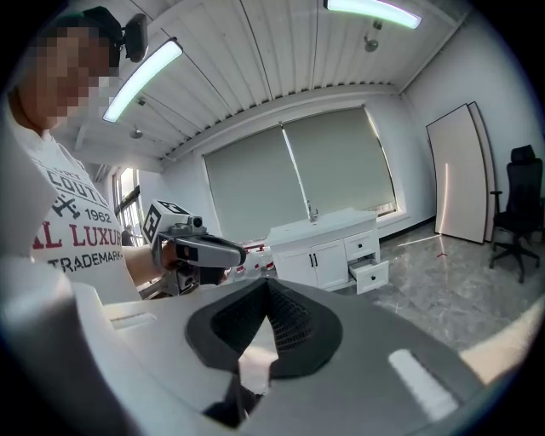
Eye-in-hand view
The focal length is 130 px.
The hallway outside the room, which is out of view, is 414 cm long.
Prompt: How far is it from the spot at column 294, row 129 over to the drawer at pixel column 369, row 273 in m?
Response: 2.53

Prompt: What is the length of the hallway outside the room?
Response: 414 cm

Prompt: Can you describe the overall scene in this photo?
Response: A fisheye view shows a bright room with white walls, large covered windows and a shiny grey floor. A person in a printed white top and a dark cap is on the left near a handheld gripper device, with white furniture farther back. Part of the camera's own gripper fills the foreground.

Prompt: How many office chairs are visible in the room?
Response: One

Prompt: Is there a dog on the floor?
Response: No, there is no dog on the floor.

